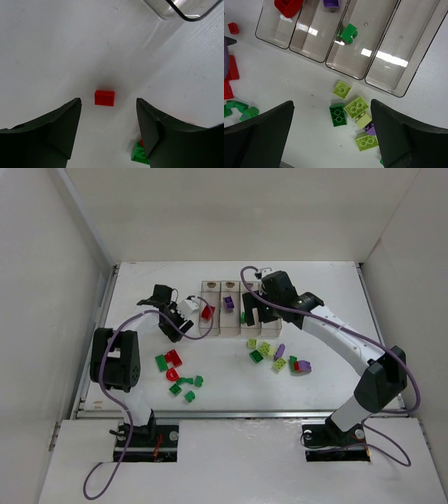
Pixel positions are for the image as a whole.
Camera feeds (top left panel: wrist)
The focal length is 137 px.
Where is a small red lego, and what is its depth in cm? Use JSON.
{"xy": [105, 97], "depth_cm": 16.5}
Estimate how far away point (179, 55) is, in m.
0.143
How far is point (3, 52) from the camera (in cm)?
16.3
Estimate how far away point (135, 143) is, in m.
0.207
